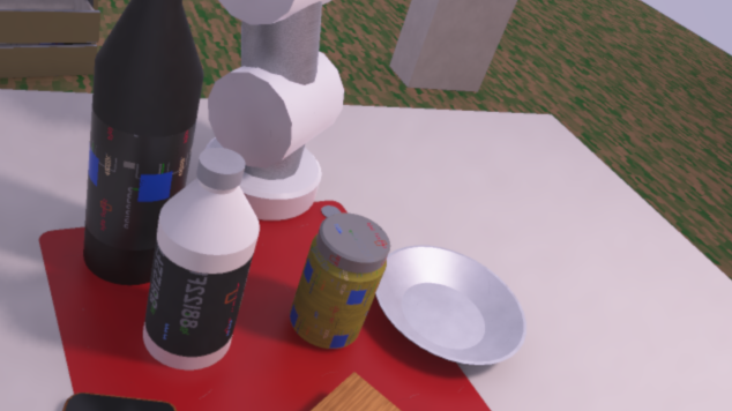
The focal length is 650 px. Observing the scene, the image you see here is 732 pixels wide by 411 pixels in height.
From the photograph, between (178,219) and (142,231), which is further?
(142,231)

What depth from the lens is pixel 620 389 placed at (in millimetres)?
618

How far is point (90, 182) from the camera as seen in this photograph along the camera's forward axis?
19.59 inches

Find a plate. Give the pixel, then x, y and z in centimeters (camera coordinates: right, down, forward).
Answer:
(452, 305), at (8.3, 9.6, 63.6)

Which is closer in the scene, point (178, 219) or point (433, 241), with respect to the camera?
point (178, 219)

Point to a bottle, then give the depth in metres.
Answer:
(201,264), 0.433 metres

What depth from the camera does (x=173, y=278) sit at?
44.4cm

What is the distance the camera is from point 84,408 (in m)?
0.439

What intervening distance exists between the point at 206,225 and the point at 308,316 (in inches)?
5.66

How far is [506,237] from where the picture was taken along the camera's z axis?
76.4cm

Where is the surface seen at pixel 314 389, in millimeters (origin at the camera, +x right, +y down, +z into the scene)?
(-40, 144, 517)

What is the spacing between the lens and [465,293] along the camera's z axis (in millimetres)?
654

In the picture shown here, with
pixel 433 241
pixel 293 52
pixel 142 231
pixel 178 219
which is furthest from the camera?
pixel 433 241

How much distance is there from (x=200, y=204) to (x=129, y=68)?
10.5 cm

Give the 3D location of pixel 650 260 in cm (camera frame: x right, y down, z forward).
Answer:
(34.9, 6.7, 81.5)

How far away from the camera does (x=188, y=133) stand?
1.587 feet

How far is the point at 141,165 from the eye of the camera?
1.549 ft

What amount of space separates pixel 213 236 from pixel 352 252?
11.5 centimetres

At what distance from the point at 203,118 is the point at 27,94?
195 mm
